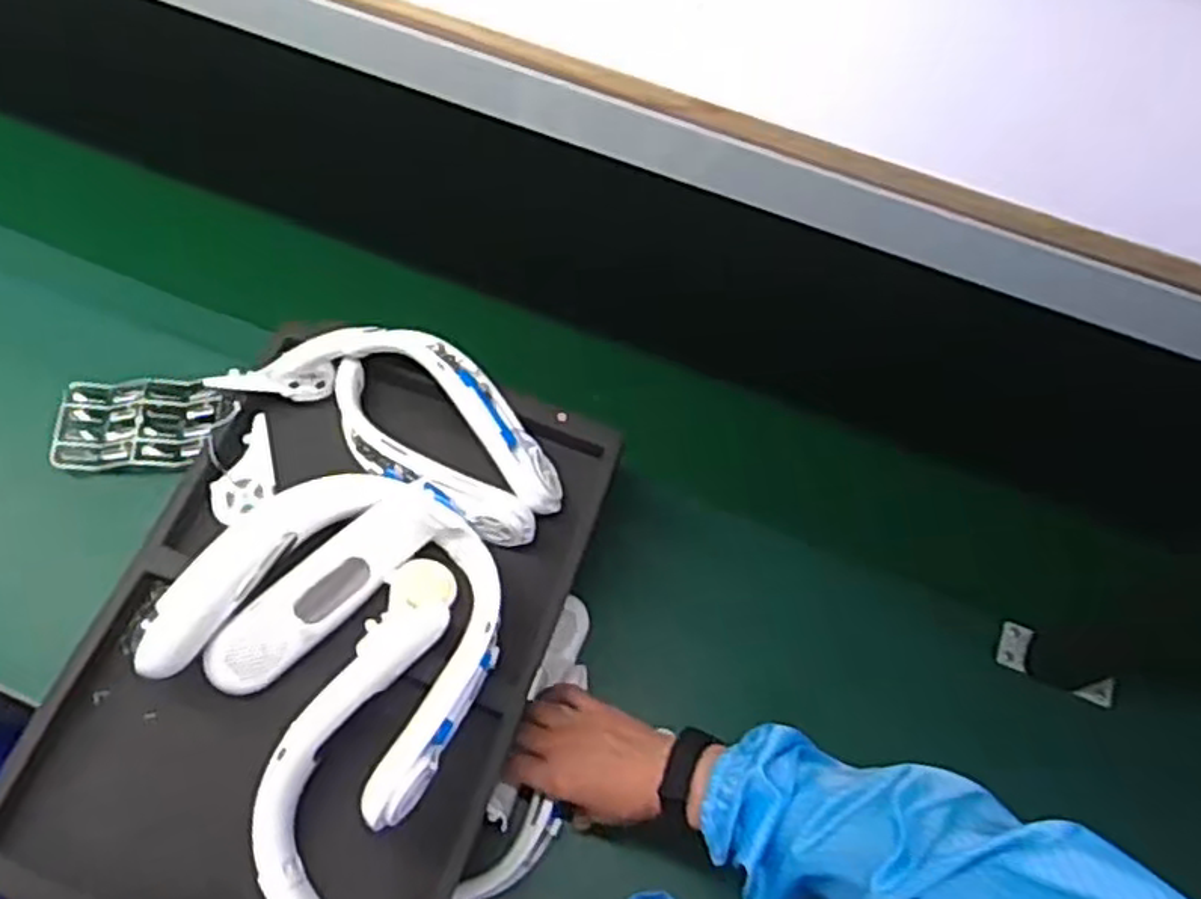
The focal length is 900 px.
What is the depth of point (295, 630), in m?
0.581
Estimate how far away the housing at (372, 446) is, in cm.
67.4
